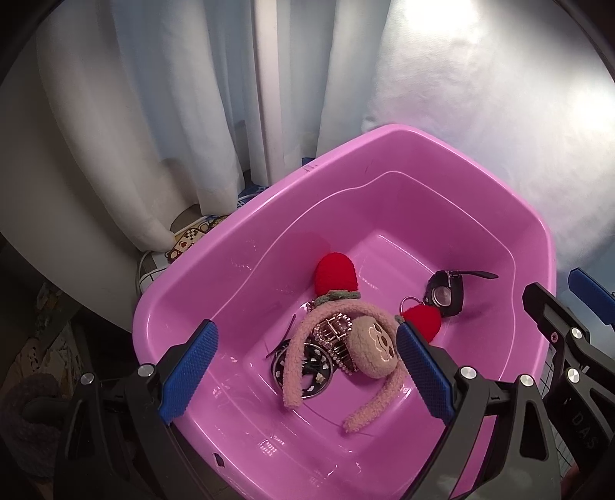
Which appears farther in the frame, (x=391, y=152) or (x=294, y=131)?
(x=294, y=131)

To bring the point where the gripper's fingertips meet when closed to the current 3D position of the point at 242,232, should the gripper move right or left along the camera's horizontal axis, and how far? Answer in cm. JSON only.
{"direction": "left", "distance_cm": 5.0}

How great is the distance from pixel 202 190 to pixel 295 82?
0.243m

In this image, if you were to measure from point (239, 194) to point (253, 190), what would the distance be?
0.094ft

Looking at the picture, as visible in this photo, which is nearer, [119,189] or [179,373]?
[179,373]

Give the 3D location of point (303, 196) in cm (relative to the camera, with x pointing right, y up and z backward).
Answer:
(-0.3, 5.6, -21.1)

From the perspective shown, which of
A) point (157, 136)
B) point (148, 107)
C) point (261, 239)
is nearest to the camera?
point (261, 239)

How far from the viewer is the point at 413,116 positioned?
221mm

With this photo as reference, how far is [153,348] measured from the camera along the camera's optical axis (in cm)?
12.1

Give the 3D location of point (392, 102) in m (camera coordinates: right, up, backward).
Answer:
(0.097, 0.176, -0.213)

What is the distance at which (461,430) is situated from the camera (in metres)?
0.042

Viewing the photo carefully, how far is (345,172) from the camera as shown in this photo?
231 millimetres

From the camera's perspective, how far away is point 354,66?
0.794ft

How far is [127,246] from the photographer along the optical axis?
1.179 feet

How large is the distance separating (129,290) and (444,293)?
0.610 m

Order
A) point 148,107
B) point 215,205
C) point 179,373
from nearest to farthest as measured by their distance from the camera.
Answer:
1. point 179,373
2. point 148,107
3. point 215,205

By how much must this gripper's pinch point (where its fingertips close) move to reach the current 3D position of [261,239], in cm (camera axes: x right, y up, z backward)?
(-3.9, 5.0, -6.8)

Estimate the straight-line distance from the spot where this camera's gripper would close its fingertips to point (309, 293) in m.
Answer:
0.191

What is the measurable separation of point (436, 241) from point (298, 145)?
31.1cm

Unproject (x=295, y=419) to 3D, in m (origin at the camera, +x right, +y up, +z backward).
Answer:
(-0.015, -0.199, -0.238)

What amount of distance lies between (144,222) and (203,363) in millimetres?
307

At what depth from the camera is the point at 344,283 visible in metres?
0.291

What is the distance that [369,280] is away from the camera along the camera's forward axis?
338 millimetres

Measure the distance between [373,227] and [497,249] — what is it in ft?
0.637

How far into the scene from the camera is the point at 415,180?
0.901 ft

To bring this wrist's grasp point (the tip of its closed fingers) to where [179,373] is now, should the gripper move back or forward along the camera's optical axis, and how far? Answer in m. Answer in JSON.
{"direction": "back", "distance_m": 0.062}

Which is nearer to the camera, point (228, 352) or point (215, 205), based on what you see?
point (228, 352)
